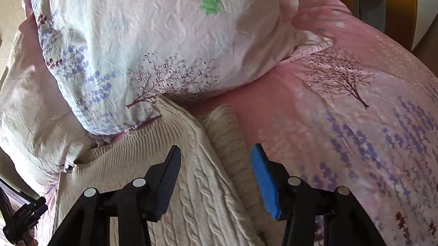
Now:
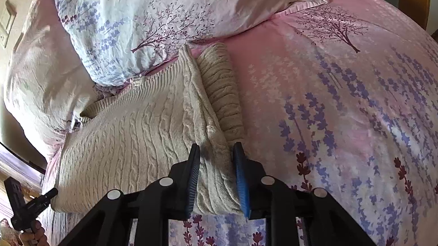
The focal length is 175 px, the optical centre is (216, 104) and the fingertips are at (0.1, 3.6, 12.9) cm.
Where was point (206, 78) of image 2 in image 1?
[218, 149]
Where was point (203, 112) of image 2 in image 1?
[220, 183]
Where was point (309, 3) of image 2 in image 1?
[315, 47]
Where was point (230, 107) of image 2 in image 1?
[248, 184]
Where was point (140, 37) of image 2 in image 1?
[135, 92]
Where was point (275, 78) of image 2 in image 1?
[289, 147]
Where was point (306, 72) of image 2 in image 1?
[319, 139]
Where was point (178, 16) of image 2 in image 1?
[178, 72]
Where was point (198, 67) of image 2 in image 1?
[205, 131]
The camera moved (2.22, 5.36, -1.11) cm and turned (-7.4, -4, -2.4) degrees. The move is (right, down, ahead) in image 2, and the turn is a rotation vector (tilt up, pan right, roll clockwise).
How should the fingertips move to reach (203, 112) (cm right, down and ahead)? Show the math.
Match in image 1: (220, 183)
Lens distortion: too large to triangulate
Estimated depth ~ 14.9 cm
Right of the camera = (x - centre x) * depth / focal length = (203 - 216) * 14.9 / 175 = -1.1 cm
Down from the camera = (y - centre y) * depth / focal length = (112 - 104) * 14.9 / 175 = 0.7 cm
From the fingertips = (right, down, depth) - fingertips = (-1.1, 0.7, 14.9) - (0.1, 3.6, 12.9) = (-1.2, -2.9, 2.0) cm
Between the fingers? no
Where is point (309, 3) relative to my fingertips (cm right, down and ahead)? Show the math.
Match in image 1: (315, 47)
Lens distortion: too large to triangulate
Estimated depth ~ 21.7 cm
Right of the camera ~ 15.2 cm
Down from the camera ~ -16.4 cm
From the fingertips = (right, down, depth) - fingertips = (15.2, -16.4, 21.7) - (0.1, 3.6, 12.9) = (15.1, -20.0, 8.8) cm
Between the fingers? no
